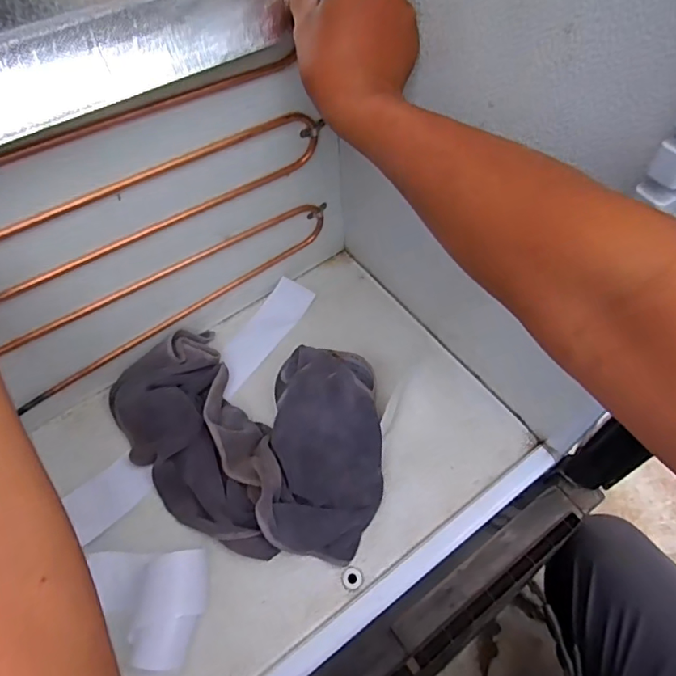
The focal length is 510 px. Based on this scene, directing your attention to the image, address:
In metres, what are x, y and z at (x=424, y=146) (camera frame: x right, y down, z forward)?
(0.054, -0.121, 0.320)

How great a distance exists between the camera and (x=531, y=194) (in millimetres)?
260

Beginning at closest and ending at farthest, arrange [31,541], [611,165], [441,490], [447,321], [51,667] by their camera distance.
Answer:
[51,667]
[31,541]
[611,165]
[441,490]
[447,321]

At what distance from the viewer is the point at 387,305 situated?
2.285ft

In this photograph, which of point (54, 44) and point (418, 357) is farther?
point (418, 357)

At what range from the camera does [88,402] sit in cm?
63.7

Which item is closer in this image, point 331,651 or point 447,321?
point 331,651

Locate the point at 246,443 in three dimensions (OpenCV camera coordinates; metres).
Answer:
(-0.101, 0.117, 0.560)

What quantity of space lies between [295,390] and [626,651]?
461 mm

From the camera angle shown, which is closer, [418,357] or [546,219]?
[546,219]

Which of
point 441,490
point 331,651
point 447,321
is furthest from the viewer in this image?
point 447,321

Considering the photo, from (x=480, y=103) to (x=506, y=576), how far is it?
48.2cm

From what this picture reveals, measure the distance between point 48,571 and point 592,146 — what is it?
0.411 meters

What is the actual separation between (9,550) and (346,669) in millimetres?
401

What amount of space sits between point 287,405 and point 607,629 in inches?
17.47

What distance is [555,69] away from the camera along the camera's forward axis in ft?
1.102

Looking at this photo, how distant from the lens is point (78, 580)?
0.262 metres

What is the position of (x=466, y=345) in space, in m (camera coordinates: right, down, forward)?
(0.162, 0.010, 0.642)

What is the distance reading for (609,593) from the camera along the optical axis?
0.597m

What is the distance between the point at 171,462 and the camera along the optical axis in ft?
1.852

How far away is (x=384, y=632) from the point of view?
0.540 meters

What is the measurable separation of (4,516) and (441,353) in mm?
515

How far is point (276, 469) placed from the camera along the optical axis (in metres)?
0.530
